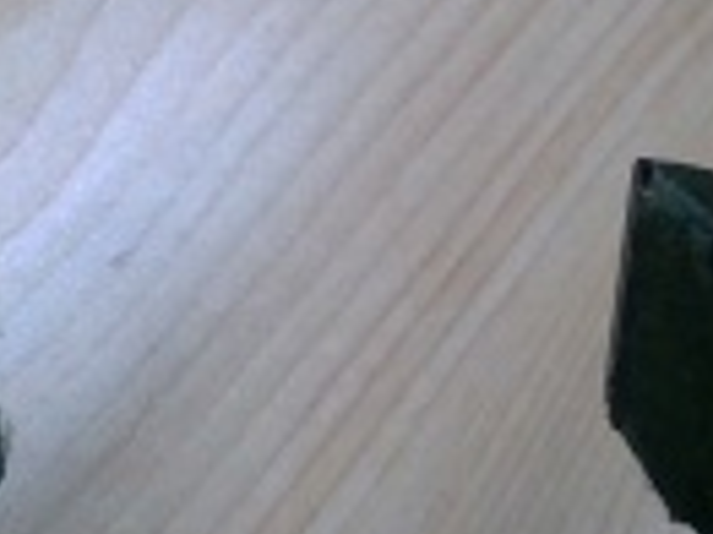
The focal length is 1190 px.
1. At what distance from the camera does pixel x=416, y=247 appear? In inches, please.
about 7 inches
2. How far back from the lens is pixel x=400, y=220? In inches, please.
about 7 inches
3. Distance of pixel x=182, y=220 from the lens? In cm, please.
about 16 centimeters
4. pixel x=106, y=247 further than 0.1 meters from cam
yep
